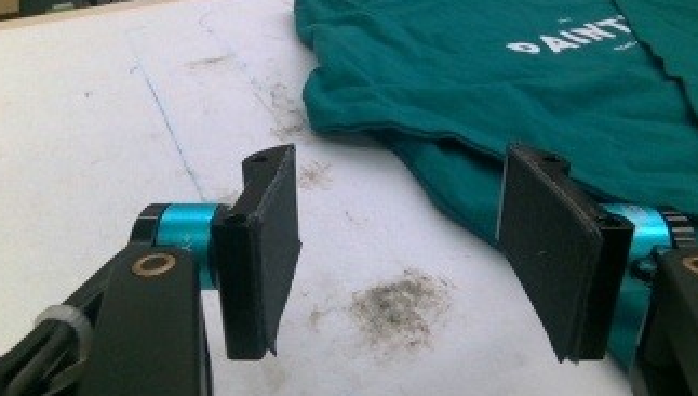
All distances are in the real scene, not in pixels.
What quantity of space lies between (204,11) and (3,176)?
0.204 metres

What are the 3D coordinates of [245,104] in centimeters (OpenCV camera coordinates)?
(-5.5, -5.0, 25.0)

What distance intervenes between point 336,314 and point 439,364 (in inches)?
1.38

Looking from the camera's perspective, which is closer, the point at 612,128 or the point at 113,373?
the point at 113,373

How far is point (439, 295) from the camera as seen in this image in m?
0.155

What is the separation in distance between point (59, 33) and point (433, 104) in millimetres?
277

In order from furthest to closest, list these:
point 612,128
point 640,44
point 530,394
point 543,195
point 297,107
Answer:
point 640,44 > point 297,107 > point 612,128 > point 530,394 > point 543,195

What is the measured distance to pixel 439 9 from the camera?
0.341m

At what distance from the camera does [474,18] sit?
1.077 ft

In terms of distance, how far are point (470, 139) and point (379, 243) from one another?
0.063 metres

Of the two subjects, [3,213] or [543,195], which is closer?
[543,195]

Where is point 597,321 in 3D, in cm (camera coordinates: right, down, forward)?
(4.1, 2.0, 7.7)

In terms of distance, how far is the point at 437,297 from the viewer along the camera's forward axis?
0.508ft

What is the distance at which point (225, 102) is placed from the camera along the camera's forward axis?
252mm

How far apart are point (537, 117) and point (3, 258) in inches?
8.93

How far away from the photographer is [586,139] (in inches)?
8.24

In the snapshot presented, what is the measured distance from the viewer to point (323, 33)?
27.8cm

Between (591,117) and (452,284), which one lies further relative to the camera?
(591,117)

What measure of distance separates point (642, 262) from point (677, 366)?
0.055 ft

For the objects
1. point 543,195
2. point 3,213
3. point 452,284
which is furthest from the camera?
point 3,213

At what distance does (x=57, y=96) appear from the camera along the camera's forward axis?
26.0cm

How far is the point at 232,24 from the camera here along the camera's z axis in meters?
0.335

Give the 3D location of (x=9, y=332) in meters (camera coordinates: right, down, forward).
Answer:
(-0.105, 0.041, 0.148)
